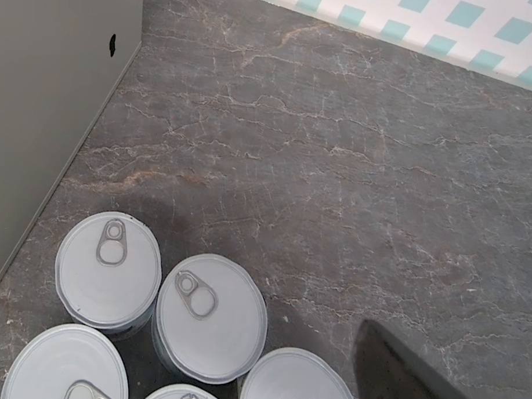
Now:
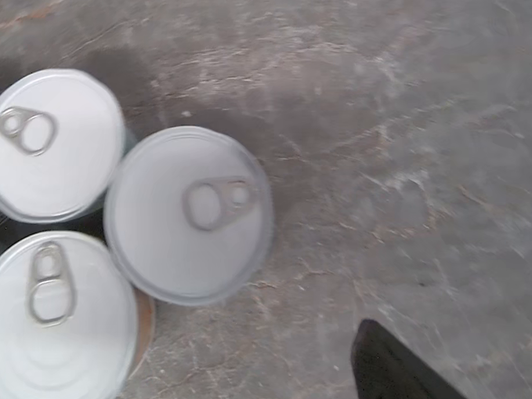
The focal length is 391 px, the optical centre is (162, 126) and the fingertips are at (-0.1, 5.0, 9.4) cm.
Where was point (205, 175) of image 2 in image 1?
out of view
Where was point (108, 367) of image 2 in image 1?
out of view
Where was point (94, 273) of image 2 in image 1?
out of view
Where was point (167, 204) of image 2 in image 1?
out of view
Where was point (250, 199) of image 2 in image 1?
out of view
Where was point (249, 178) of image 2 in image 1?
out of view
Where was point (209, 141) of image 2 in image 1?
[326, 374]
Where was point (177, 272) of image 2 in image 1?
out of view
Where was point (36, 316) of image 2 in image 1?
out of view
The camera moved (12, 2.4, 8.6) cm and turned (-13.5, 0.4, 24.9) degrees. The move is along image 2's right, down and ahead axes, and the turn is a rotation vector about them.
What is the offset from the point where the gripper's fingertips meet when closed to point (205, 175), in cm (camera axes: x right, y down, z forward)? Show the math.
Match in image 1: out of view, so can't triangulate
Estimated depth ≈ 18.0 cm
Right of the camera ≈ 2.0 cm
Down from the camera ≈ 2.1 cm
Offset = (right, down, depth) - fingertips = (2.0, 2.1, 18.0) - (-0.1, 5.0, 9.4) = (2.1, -2.9, 8.6) cm
Between the fingers? no
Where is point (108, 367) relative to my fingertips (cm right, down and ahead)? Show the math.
Match in image 1: out of view, so can't triangulate
Estimated depth ≈ 16.0 cm
Right of the camera ≈ -2.2 cm
Down from the camera ≈ 9.3 cm
Offset = (right, down, depth) - fingertips = (-2.2, 9.3, 16.0) - (-0.1, 5.0, 9.4) = (-2.1, 4.3, 6.6) cm
Between the fingers? no
